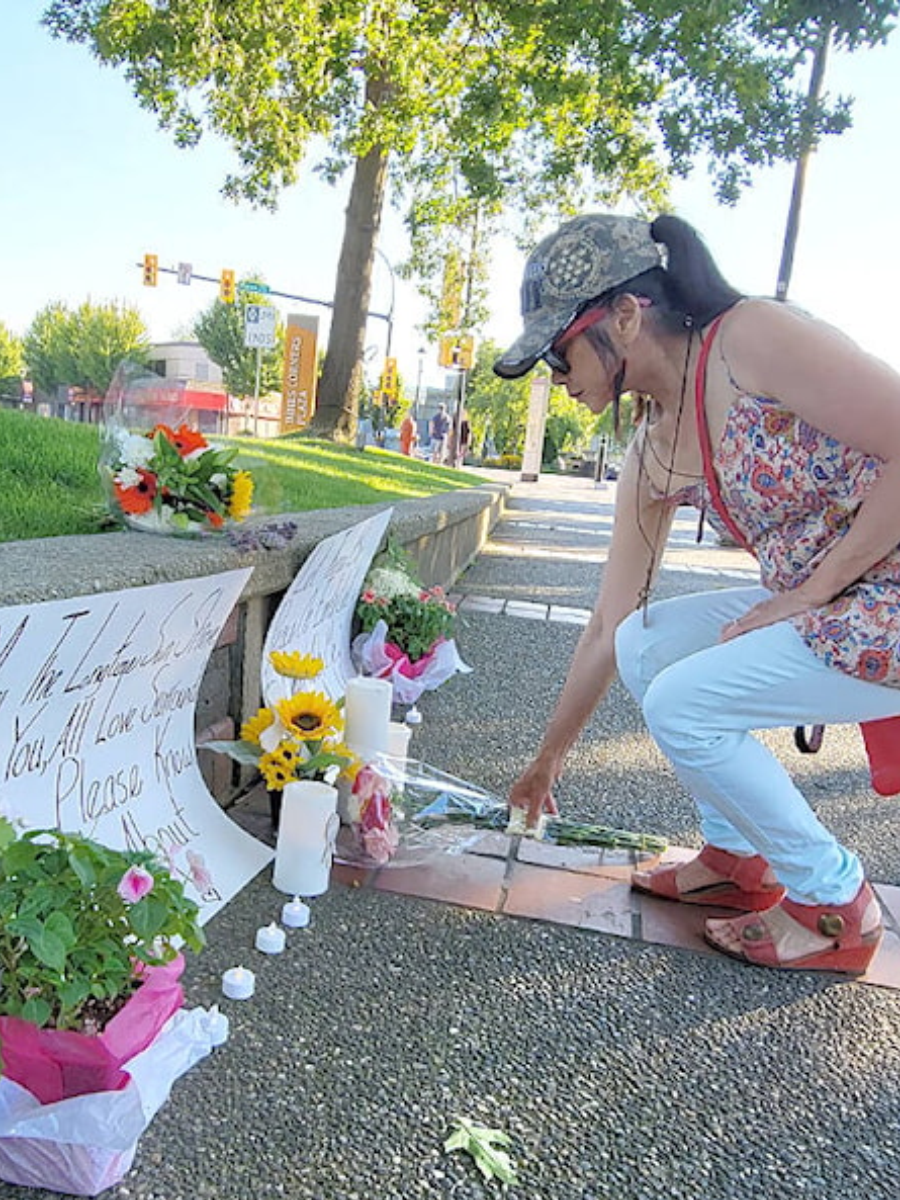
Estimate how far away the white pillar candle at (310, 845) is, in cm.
217.0
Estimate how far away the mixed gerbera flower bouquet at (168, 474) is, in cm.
239.5
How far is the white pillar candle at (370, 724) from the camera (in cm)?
258.0
